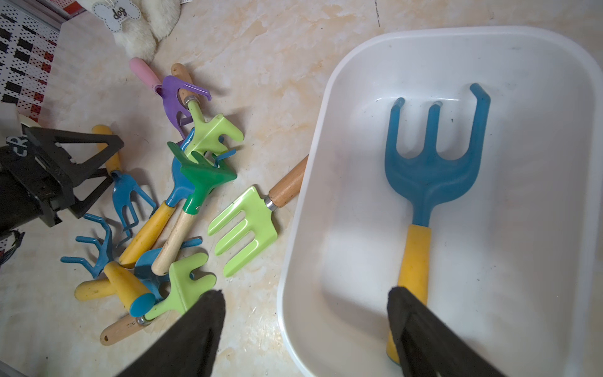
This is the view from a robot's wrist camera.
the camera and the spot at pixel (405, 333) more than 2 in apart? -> yes
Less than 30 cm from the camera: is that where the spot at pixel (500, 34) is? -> yes
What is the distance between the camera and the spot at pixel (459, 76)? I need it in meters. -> 0.170
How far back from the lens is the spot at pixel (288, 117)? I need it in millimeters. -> 264
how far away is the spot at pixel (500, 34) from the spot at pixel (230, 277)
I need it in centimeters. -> 31.5
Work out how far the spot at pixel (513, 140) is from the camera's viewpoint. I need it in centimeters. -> 17.0
